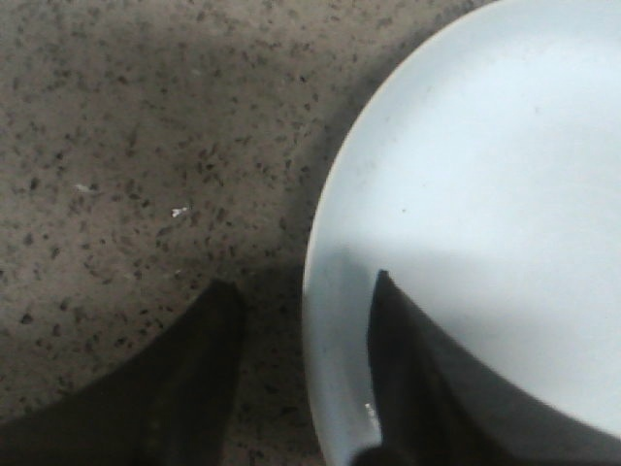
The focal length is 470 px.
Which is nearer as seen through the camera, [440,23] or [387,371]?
[387,371]

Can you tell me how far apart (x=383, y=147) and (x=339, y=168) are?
17 millimetres

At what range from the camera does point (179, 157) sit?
135 mm

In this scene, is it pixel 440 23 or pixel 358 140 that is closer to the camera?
pixel 358 140

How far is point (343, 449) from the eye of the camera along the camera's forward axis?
4.87 inches

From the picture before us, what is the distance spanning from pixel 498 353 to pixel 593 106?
0.287 feet

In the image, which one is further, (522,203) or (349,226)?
(522,203)

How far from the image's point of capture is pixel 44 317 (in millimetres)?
124

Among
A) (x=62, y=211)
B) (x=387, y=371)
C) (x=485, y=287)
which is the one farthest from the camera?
(x=485, y=287)

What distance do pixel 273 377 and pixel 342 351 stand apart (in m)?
0.02

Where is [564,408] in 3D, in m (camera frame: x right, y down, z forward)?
(0.079, 0.061, 0.150)

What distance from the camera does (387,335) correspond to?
0.359 feet

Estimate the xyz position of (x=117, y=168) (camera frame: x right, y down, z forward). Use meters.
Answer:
(-0.053, -0.012, 0.132)

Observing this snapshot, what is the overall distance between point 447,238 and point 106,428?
0.11 meters

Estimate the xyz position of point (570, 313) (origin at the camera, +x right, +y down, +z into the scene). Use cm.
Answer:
(8.3, 3.3, 15.4)

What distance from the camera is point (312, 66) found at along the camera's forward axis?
0.15 metres

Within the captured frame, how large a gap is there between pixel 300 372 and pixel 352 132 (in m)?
0.07

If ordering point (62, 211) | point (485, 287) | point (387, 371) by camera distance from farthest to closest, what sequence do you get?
point (485, 287) > point (62, 211) > point (387, 371)

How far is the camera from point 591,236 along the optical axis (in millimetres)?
159

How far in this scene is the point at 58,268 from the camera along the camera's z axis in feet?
0.41

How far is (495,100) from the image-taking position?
14.8cm

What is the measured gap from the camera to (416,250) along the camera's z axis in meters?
0.14

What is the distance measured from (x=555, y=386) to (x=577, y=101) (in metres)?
0.09
